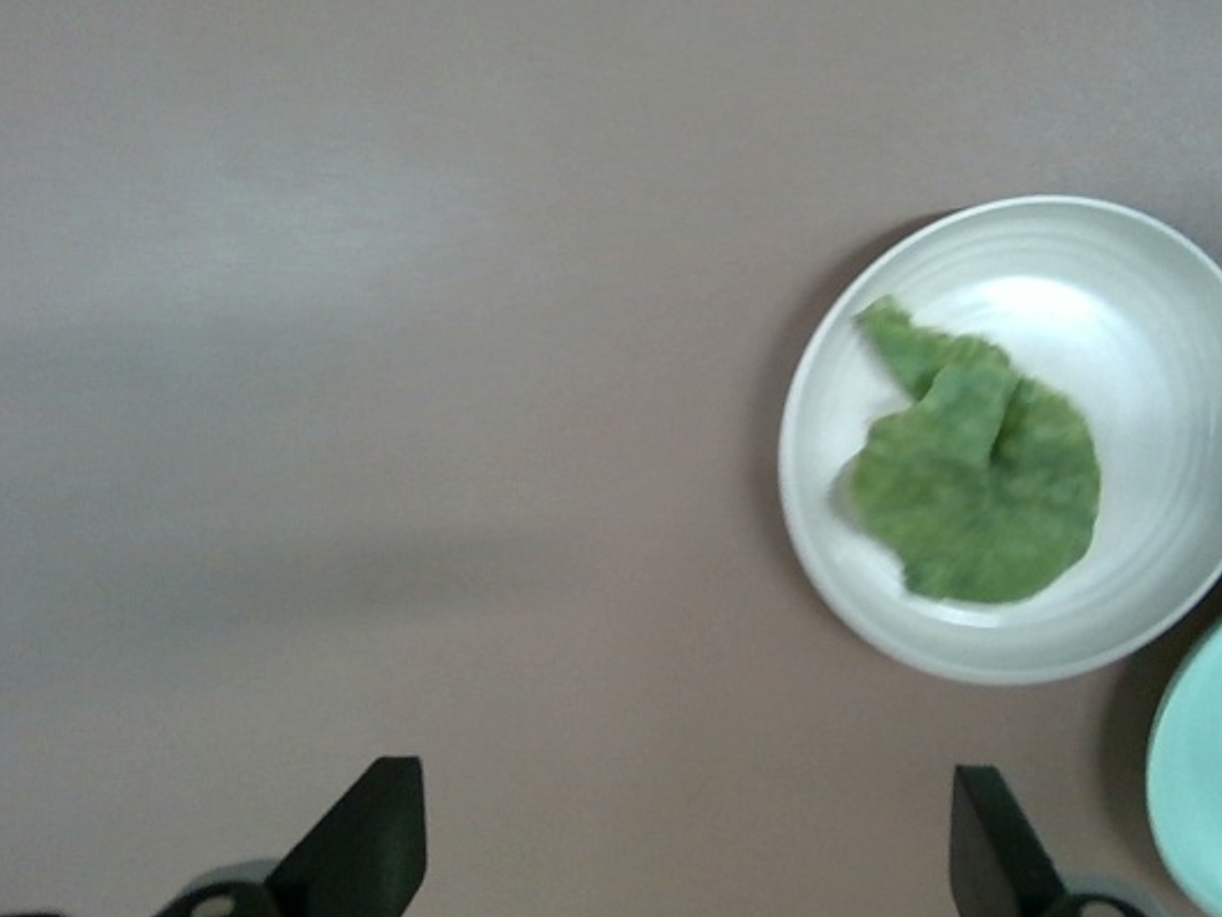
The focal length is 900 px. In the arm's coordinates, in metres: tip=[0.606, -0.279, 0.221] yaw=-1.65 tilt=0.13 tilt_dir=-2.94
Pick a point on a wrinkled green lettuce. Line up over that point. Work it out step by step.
Wrinkled green lettuce: at (977, 480)
Where the gripper would land: (701, 502)
Error right in the picture ~ 0.112 m
Error up in the picture ~ 0.011 m
Picture right, in the arm's axes = (cos(yaw), sin(yaw)) = (cos(-1.65), sin(-1.65)) = (-0.079, -0.997)
Picture up, in the arm's axes = (-sin(yaw), cos(yaw)) = (0.997, -0.079)
Move = error right * picture right + error up * picture up = 0.112 * (-0.079, -0.997) + 0.011 * (0.997, -0.079) = (0.002, -0.113) m
Target = tip + move = (0.606, -0.279) + (0.002, -0.113) = (0.608, -0.392) m
Distance to move = sqrt(0.002**2 + (-0.113)**2) = 0.113 m
Already lined up (within 0.02 m)? 0.113 >= 0.02, so no
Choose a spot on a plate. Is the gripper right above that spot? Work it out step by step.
Plate: at (1105, 302)
Where the gripper would land: (701, 502)
Error right in the picture ~ 0.167 m
Error up in the picture ~ 0.081 m
Picture right, in the arm's axes = (cos(yaw), sin(yaw)) = (cos(-1.65), sin(-1.65)) = (-0.079, -0.997)
Picture up, in the arm's axes = (-sin(yaw), cos(yaw)) = (0.997, -0.079)
Move = error right * picture right + error up * picture up = 0.167 * (-0.079, -0.997) + 0.081 * (0.997, -0.079) = (0.068, -0.173) m
Target = tip + move = (0.606, -0.279) + (0.068, -0.173) = (0.674, -0.452) m
Distance to move = sqrt(0.068**2 + (-0.173)**2) = 0.186 m
Lined up (within 0.02 m)? 0.186 >= 0.02, so no
